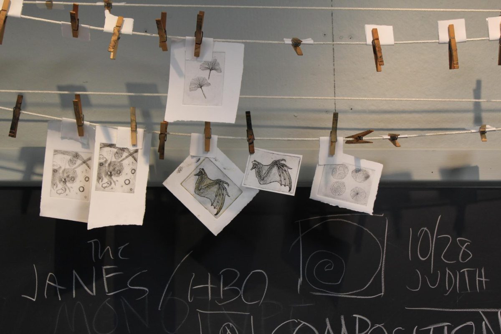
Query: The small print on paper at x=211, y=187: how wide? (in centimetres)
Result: ~8.8 centimetres
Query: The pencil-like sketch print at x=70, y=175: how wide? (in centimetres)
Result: ~6.3 centimetres
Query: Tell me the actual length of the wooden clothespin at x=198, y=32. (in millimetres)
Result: ~70 millimetres
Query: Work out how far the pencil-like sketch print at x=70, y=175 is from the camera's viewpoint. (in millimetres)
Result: ~1155 millimetres
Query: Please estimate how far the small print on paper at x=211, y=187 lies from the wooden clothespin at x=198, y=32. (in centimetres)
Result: ~27.5 centimetres
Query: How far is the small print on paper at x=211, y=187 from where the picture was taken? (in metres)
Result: ~1.189 metres
